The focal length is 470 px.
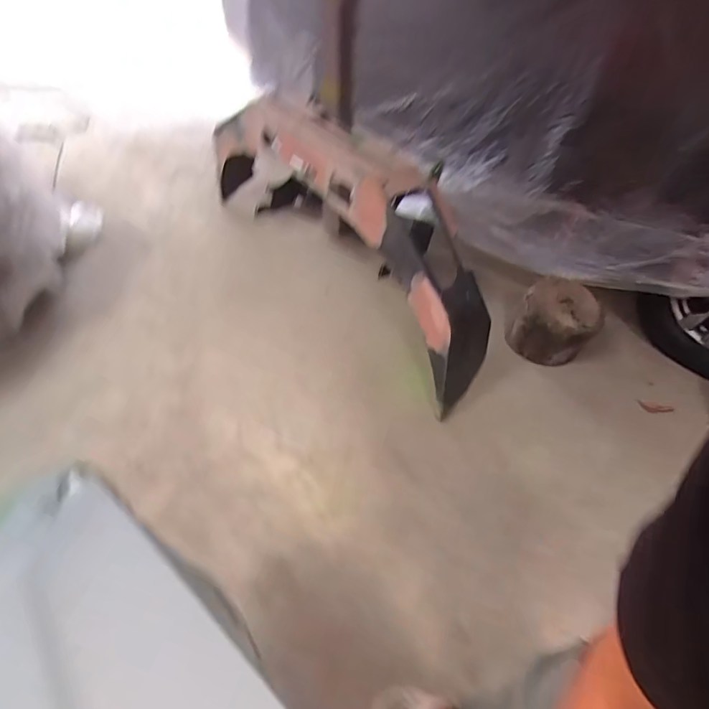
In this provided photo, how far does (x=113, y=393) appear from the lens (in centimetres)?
163.0

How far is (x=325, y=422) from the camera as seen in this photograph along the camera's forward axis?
5.053 feet

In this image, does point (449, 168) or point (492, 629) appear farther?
point (449, 168)

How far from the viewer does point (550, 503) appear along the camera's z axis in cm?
141.2

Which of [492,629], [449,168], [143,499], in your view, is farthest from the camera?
[449,168]

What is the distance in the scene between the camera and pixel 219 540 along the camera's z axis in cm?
129.9

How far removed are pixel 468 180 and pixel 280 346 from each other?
1160 mm

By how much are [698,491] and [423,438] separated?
85.8cm

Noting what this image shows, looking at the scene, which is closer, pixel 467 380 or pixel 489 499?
pixel 489 499

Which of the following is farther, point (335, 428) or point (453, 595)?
point (335, 428)

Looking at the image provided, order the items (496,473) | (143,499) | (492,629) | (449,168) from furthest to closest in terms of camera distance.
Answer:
(449,168) > (496,473) > (143,499) > (492,629)

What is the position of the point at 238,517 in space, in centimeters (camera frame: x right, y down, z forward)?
(-33.3, 46.9, 134.2)

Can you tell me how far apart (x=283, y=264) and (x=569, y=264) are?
115.4 centimetres

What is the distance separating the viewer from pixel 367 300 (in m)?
1.840

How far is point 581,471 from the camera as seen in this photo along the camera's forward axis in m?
1.480

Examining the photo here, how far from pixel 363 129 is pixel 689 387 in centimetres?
170.8

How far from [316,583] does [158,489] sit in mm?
532

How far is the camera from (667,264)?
1.687 metres

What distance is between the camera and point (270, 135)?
5.639 feet

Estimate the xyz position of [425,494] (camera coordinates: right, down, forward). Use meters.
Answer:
(0.214, 0.426, 1.419)

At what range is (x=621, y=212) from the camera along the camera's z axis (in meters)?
1.649

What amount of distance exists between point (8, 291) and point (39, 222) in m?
0.272

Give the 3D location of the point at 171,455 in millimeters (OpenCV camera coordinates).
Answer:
(-548, 302, 1399)
